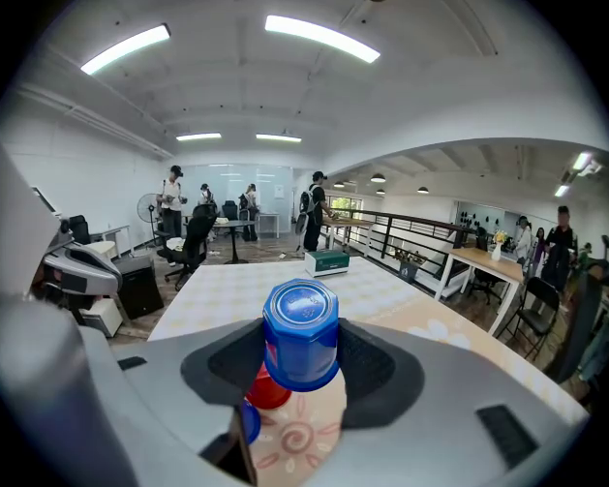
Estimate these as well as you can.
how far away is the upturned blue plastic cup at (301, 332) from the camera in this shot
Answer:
That's 85 mm.
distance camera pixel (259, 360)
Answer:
90 mm from the camera.
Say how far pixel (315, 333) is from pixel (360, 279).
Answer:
The distance is about 491 mm.
